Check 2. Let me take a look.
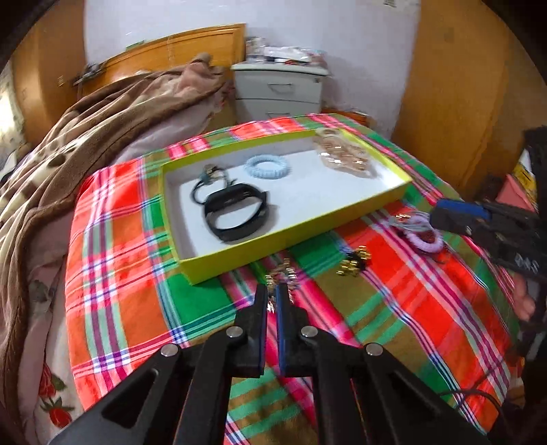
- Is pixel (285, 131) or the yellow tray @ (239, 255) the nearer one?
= yellow tray @ (239, 255)
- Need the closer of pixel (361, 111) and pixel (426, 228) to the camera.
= pixel (426, 228)
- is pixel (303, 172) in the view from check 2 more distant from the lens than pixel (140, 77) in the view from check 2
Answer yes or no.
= no
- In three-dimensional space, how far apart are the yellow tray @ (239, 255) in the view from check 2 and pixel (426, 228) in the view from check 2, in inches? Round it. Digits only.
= 8
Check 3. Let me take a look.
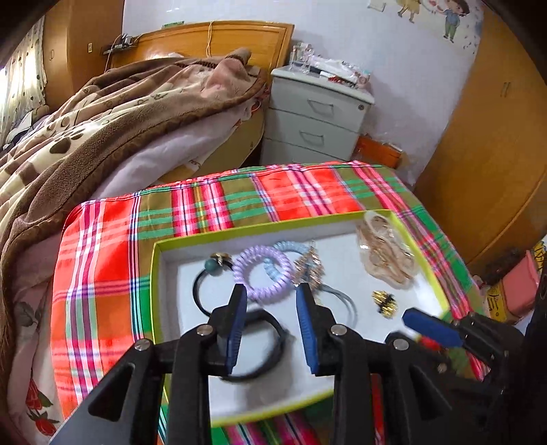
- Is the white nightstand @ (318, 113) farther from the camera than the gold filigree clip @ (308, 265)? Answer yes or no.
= yes
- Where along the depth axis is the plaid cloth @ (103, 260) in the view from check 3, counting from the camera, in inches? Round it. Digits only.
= 7
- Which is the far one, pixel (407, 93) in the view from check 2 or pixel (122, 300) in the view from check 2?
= pixel (407, 93) in the view from check 2
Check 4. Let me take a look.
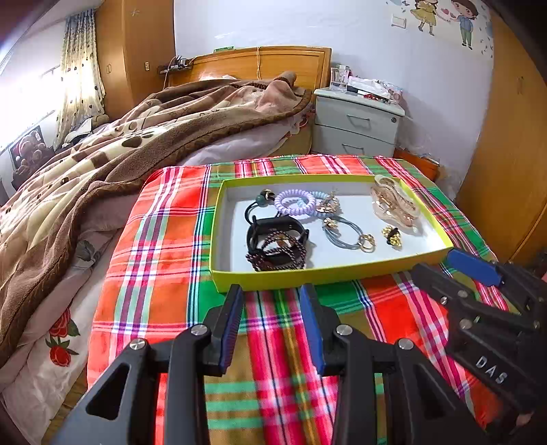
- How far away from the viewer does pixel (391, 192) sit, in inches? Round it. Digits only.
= 9
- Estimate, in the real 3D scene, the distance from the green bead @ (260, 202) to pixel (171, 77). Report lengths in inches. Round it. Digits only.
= 79
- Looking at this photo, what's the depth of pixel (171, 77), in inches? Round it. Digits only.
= 54
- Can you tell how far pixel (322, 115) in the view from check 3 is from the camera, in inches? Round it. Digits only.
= 28
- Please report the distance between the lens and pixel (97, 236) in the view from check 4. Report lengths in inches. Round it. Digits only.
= 13
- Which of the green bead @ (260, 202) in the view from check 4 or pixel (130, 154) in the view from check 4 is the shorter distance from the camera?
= green bead @ (260, 202) in the view from check 4
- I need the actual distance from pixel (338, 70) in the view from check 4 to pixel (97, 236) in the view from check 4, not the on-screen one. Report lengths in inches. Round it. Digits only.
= 43
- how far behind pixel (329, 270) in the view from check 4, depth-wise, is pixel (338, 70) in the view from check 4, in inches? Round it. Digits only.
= 21
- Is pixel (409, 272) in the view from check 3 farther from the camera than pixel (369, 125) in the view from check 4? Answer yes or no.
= no
